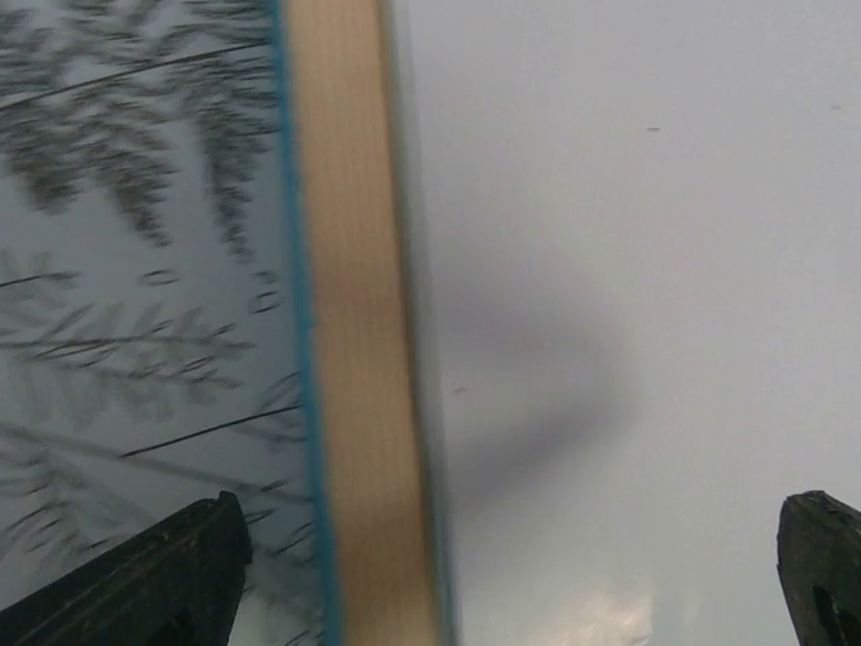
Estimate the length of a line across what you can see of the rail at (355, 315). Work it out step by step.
Physical span ~ 1.6 cm
Opposite edges: (314, 319), (407, 311)
Apparent span = sqrt((407 - 314)**2 + (319 - 311)**2) = 93 px
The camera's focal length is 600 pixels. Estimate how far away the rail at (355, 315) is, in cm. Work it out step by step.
Depth = focal length * physical span / apparent span = 600 * 1.6 / 93 = 10.3 cm
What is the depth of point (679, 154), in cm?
14.5
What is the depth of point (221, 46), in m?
0.101
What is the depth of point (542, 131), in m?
0.128
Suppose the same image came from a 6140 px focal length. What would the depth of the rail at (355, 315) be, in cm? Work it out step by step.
Depth = focal length * physical span / apparent span = 6140 * 1.6 / 93 = 105.6 cm
